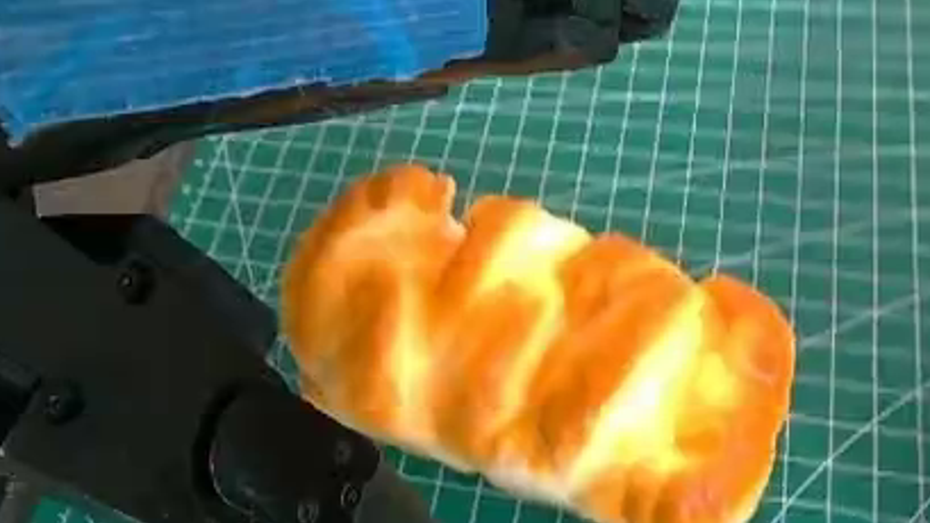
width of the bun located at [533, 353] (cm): 5.7
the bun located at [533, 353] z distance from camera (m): 0.180
